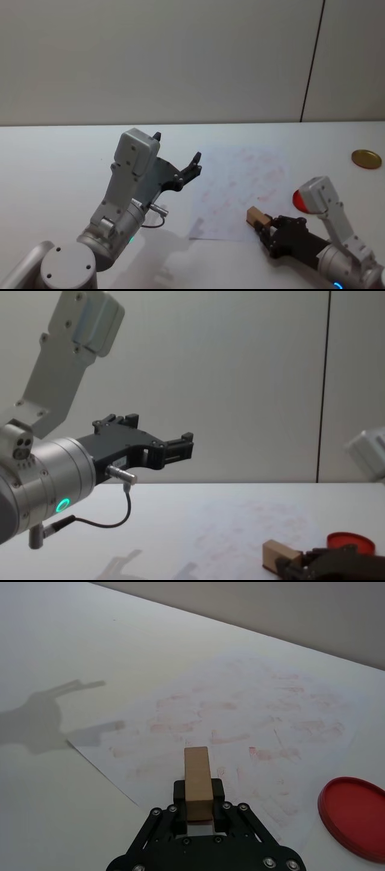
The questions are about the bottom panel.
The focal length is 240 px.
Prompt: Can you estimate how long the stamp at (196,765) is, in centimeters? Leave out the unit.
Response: 5.3

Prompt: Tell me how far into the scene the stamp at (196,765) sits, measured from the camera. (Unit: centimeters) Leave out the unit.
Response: 17.2

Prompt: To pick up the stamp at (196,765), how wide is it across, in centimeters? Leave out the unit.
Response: 1.8

